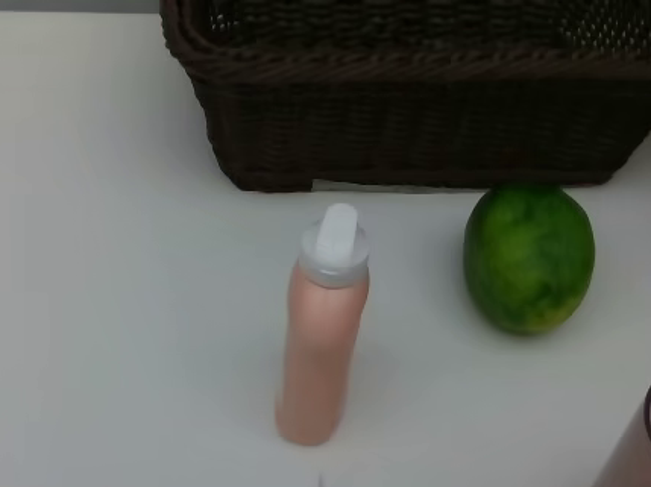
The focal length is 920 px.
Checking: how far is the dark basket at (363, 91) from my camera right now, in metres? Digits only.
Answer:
0.469
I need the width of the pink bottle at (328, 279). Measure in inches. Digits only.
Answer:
1.1
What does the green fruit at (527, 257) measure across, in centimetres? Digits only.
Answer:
6.1
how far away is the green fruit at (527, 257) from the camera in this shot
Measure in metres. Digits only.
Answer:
0.442
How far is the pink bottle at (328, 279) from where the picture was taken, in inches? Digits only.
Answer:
13.8
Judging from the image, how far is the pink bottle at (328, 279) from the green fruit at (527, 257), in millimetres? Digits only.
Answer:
137
